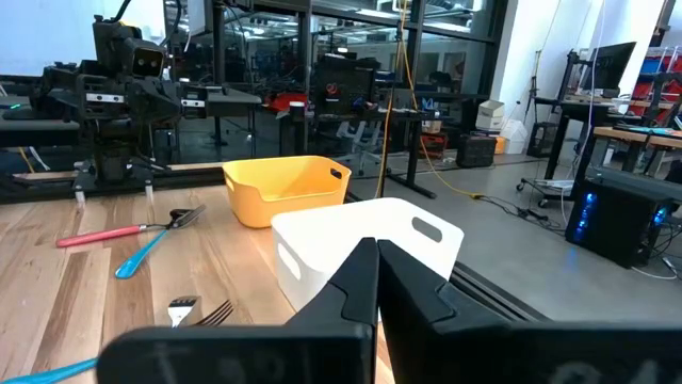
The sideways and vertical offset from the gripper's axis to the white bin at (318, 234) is 2 in to the left and 6 in down.
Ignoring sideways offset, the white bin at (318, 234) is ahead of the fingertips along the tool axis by 11 in.
